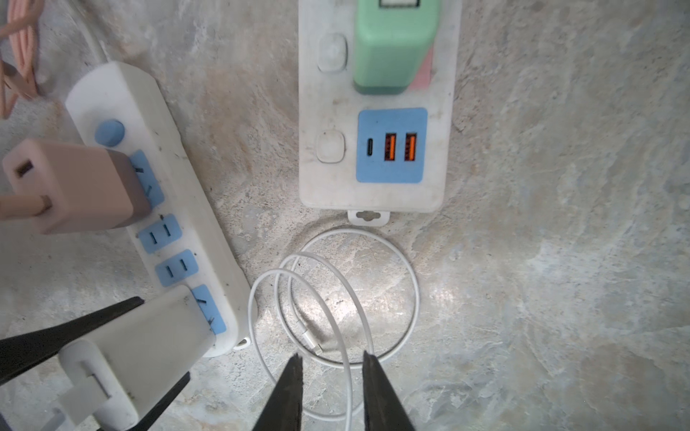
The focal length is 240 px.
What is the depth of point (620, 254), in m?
0.141
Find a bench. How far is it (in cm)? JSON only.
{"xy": [560, 261], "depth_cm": 14.8}
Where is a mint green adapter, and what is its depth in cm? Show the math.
Location: (392, 45)
Edge pixels: (354, 44), (431, 46)
Size in the image = √((431 - 354)² + (46 - 44)²) = 77 px
Physical size ≈ 2.5 cm
Depth = focal length × physical size / size in the image = 240 × 2.5 / 77 = 7.8 cm
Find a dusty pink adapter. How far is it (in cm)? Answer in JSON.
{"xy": [75, 186], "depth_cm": 13.2}
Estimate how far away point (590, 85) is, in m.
0.132
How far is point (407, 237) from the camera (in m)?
0.163
